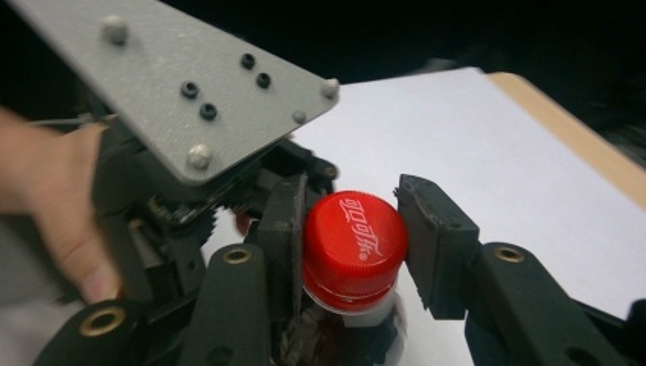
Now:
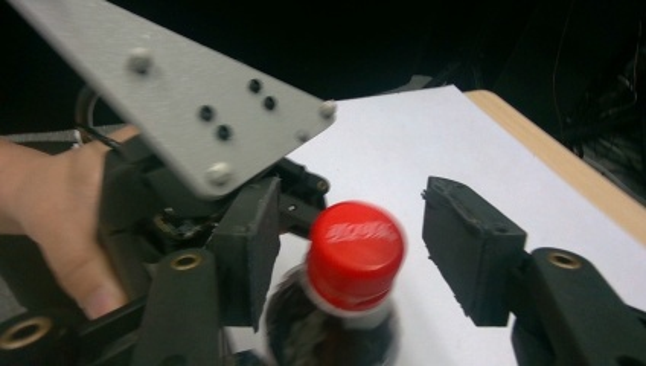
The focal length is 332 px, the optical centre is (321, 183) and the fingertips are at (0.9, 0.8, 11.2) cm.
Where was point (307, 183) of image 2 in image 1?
[314, 169]
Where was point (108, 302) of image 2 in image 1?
[105, 284]
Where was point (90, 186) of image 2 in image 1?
[86, 167]
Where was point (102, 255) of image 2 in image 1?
[99, 237]
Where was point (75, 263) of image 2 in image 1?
[74, 243]
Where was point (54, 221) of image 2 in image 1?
[54, 201]
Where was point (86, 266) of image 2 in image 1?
[83, 247]
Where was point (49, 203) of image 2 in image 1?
[49, 183]
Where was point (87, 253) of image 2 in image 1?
[85, 235]
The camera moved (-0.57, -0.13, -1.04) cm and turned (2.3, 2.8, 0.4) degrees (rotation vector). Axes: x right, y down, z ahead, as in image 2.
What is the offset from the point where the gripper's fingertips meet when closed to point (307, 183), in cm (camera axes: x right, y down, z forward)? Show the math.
Same point in image 1: (314, 169)
Lens distortion: small
Corrected for the turn = (314, 169) rotated by (-2.3, -2.8, -0.4) degrees = (298, 182)
Disparity in x = 298 − 307 = -9 px, too small to triangulate
Depth by eye ≈ 17.1 cm
Right of the camera = (x − centre x) × depth / focal length = (307 − 321) × 17.1 / 332 = -0.7 cm
Down from the camera = (y − centre y) × depth / focal length = (183 − 183) × 17.1 / 332 = 0.0 cm
Offset = (right, down, depth) − fingertips = (-0.7, 0.0, 17.1) − (0.9, 0.8, 11.2) = (-1.6, -0.8, 5.9) cm
Would closing now pinch that exact spot? no
